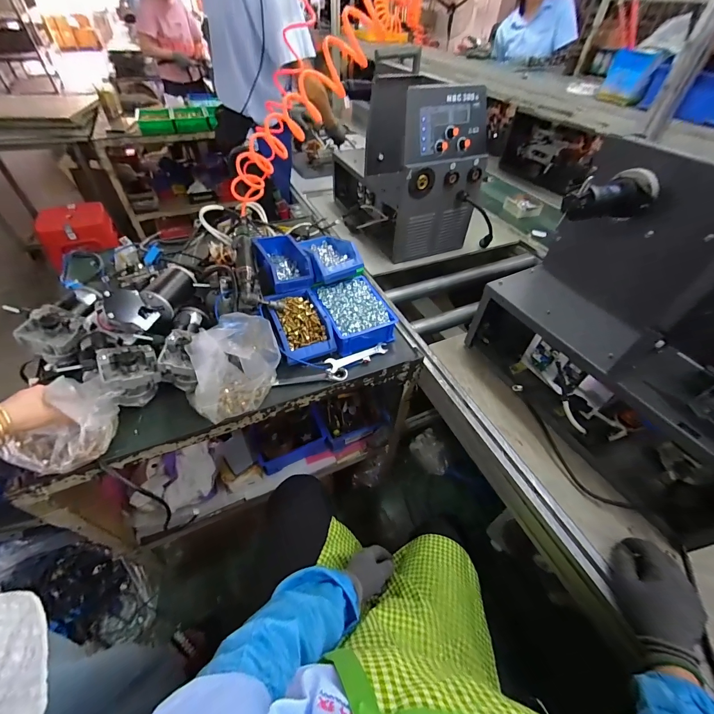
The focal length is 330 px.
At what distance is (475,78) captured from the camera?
1.291 m

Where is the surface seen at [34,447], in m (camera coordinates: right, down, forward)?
(-0.532, 0.149, 0.539)

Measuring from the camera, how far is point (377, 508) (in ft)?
4.066

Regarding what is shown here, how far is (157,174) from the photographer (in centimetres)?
224.4

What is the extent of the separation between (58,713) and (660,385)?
106.9 cm

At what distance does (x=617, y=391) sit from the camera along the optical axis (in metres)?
0.503

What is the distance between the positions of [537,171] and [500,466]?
5.117ft

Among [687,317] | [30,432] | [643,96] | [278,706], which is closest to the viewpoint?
[278,706]

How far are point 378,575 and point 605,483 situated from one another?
42.4cm

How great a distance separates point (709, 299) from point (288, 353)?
0.671m

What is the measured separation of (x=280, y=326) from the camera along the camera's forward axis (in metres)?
0.701

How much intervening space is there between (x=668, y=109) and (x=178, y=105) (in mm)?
2370

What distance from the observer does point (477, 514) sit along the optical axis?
1181 mm

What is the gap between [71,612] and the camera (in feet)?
3.236

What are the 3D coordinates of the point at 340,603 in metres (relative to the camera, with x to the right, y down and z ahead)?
(-0.024, 0.357, 0.475)

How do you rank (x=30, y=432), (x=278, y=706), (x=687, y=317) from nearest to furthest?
(x=278, y=706)
(x=687, y=317)
(x=30, y=432)

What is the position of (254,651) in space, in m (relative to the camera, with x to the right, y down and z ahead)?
(-0.106, 0.304, 0.338)

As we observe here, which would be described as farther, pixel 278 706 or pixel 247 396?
pixel 247 396

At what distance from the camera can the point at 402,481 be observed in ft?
4.272

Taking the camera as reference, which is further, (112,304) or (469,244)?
(469,244)

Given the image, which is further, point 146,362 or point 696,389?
point 146,362

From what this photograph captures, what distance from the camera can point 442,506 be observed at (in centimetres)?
123.0

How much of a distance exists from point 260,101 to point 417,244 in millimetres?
753
